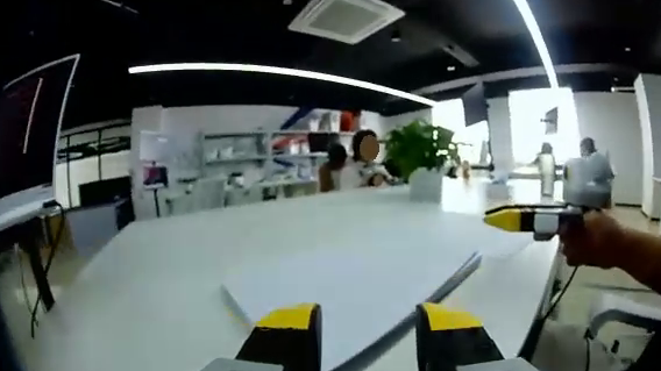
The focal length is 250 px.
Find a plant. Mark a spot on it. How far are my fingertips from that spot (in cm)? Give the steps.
Where the fingertips would meet: pixel (361, 296), depth ≈ 12.4 cm
Plant: pixel (419, 144), depth ≈ 90.8 cm
Ahead = object depth − fingertip depth = 90.8 − 12.4 = 78.4 cm
Right of the fingertips ≈ 20.7 cm
Down from the fingertips ≈ -26.9 cm
Distance = √(ahead² + right² + down²) = √(78.4² + 20.7² + (-26.9)²) = 85.4 cm
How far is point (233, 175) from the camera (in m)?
4.619
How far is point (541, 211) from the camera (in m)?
0.248
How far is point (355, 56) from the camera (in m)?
3.521
